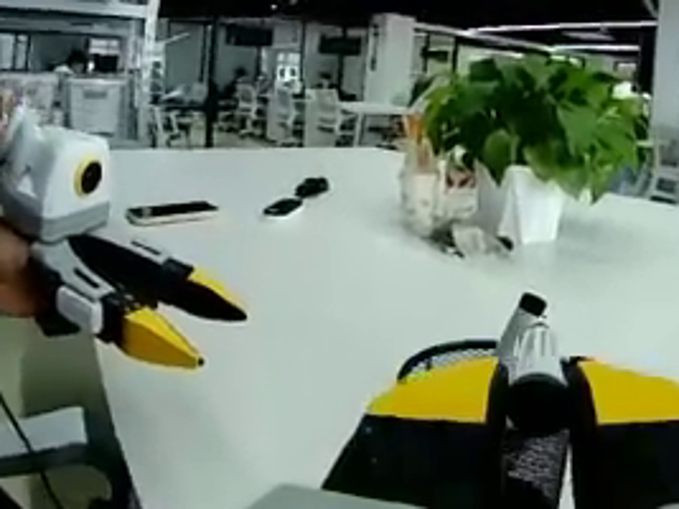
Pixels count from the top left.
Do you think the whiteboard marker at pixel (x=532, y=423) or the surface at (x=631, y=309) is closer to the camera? Pretty sure it's the whiteboard marker at pixel (x=532, y=423).
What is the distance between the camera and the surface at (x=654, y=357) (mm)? 430 mm, roughly.
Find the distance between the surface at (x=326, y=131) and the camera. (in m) That's 6.175 m.
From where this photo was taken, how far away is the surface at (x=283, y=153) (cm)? Depth: 171.8 cm.
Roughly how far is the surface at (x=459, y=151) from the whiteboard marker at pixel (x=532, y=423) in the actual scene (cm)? It's about 78.7 cm.
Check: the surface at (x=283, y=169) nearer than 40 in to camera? no
